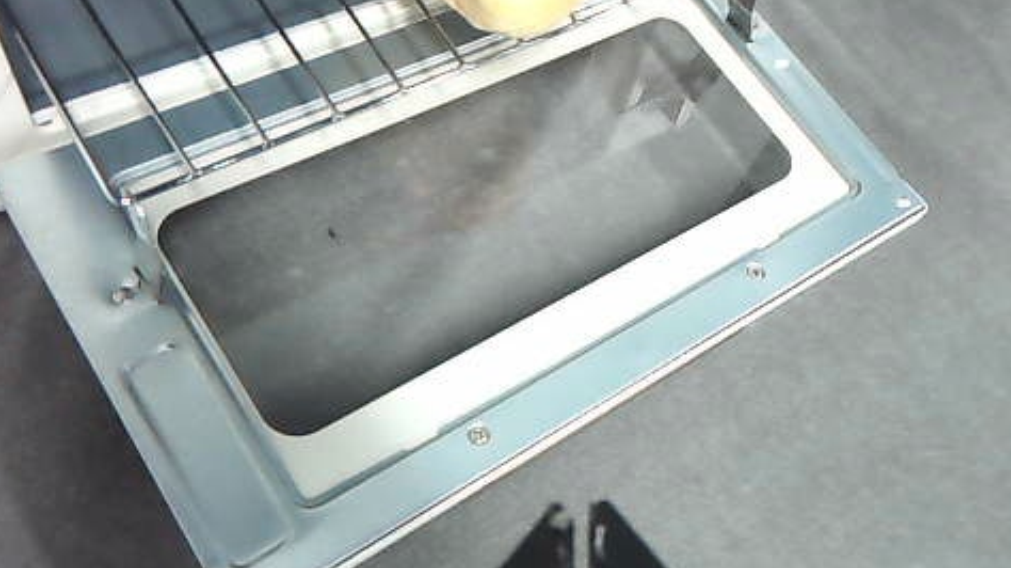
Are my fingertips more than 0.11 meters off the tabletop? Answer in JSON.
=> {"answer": true}
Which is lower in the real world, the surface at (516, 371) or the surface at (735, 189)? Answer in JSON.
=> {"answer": "surface at (735, 189)"}
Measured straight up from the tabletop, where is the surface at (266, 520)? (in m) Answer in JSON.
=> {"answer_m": 0.05}
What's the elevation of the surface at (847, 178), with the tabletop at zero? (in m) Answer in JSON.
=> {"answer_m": 0.04}
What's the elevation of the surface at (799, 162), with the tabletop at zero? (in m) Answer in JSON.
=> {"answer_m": 0.04}
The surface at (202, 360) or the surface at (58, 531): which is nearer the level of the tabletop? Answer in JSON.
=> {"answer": "surface at (58, 531)"}
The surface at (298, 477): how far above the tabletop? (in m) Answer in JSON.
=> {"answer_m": 0.04}
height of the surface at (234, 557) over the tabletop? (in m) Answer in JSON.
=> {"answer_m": 0.05}
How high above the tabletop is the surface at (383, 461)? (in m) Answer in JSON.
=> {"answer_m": 0.04}
